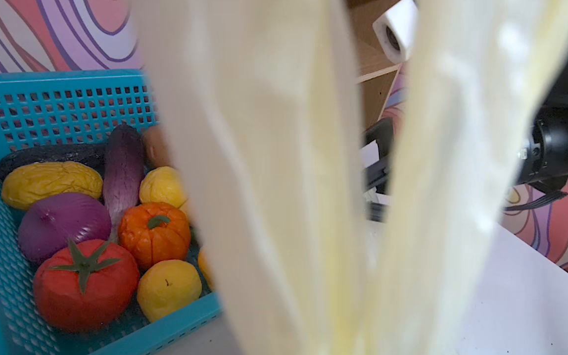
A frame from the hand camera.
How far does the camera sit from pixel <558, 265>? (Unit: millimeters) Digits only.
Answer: 602
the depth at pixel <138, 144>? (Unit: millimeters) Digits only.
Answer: 485
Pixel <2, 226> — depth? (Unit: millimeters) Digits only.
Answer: 375
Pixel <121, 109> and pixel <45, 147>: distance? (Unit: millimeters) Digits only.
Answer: 96
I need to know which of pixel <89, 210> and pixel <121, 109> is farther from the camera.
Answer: pixel <121, 109>
